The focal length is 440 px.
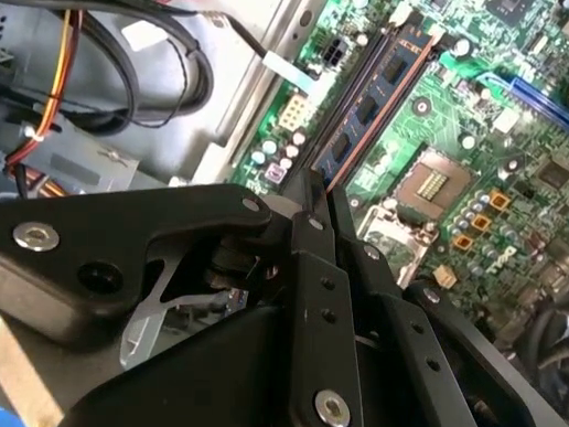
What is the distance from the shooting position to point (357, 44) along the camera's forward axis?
24.4 cm

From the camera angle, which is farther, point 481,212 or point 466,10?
point 481,212

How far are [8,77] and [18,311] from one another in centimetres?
23.9

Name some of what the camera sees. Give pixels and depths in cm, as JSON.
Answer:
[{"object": "ram", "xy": [372, 102], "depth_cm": 25.5}]

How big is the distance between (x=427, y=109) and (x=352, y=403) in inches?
9.10

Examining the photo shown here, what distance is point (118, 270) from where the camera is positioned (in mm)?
72

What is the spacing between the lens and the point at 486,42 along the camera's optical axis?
0.243m

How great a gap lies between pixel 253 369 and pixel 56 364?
2.9 cm

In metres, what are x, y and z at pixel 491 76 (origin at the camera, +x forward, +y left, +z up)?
(0.238, -0.116, 0.076)

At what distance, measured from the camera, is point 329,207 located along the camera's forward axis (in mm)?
146

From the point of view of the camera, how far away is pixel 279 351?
0.076m

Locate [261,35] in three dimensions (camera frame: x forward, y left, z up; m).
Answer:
(0.259, 0.013, 0.106)

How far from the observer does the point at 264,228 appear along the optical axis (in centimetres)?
10.9

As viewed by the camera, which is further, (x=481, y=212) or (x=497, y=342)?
(x=497, y=342)

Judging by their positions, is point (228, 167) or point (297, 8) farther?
point (228, 167)

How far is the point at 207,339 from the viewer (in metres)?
0.074

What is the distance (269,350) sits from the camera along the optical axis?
77 millimetres

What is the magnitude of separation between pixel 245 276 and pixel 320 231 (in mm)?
24
